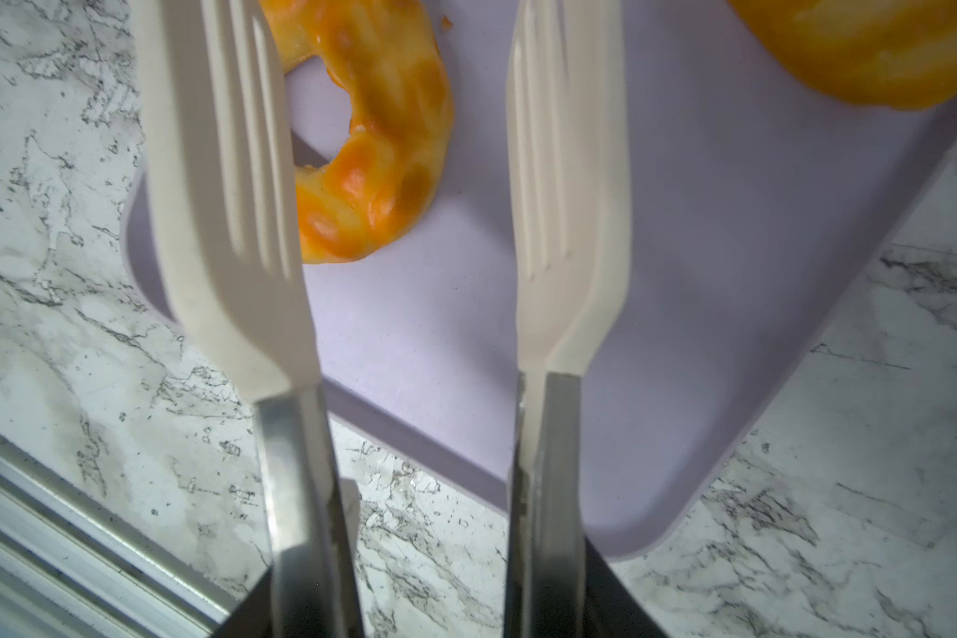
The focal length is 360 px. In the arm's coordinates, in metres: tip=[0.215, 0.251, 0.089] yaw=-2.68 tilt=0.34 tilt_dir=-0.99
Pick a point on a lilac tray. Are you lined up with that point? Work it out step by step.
Lilac tray: pixel (443, 327)
Spot straight below the gripper: (444, 395)
Offset right in the picture ≈ -0.001 m
Offset up in the picture ≈ 0.030 m
Picture right, in the arm's axes = (cos(yaw), sin(yaw)) = (cos(-2.68), sin(-2.68)) = (-0.895, -0.445)
Picture up, in the arm's axes = (-sin(yaw), cos(yaw)) = (0.445, -0.895)
Move = offset right * picture right + offset up * picture up = -0.001 * (-0.895, -0.445) + 0.030 * (0.445, -0.895) = (0.014, -0.026) m
Target = tip + move = (0.215, 0.251) + (0.014, -0.026) = (0.229, 0.225) m
Length of the move = sqrt(0.014^2 + (-0.026)^2) = 0.030 m
Lined up (within 0.02 m)? 0.030 >= 0.02, so no
